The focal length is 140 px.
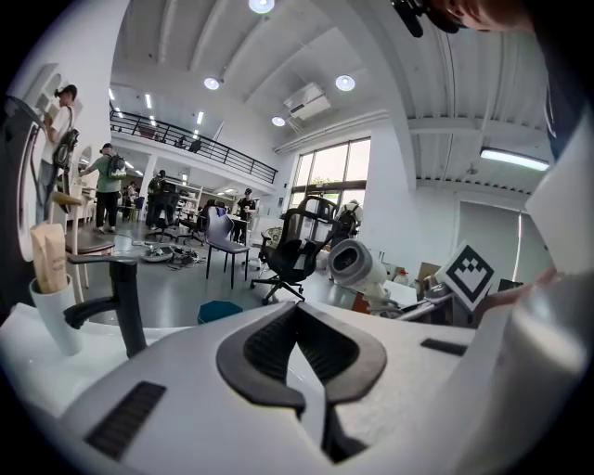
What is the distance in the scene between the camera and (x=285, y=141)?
660.6 centimetres

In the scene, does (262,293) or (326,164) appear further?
(326,164)

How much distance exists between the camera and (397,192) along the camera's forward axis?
3.12 metres

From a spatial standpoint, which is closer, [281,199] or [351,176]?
[351,176]

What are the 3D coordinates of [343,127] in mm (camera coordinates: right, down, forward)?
(1725, -3960, 4201)

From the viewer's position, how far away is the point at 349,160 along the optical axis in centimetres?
459.7

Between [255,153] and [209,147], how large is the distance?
82.48 inches

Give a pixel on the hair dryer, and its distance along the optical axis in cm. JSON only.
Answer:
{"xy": [355, 264], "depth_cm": 17.3}

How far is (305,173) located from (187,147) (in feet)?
16.67

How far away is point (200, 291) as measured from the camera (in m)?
1.12

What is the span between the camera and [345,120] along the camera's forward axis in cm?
391.5

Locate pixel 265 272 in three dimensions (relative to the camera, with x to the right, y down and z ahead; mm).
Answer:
(-482, 575, 2135)

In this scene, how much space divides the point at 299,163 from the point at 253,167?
217.8 centimetres

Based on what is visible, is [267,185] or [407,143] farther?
[267,185]

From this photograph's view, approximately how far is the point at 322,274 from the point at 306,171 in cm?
492.5

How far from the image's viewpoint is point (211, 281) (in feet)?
4.49

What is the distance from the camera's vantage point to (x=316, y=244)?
4.188 feet

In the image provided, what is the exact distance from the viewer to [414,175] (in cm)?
223.3
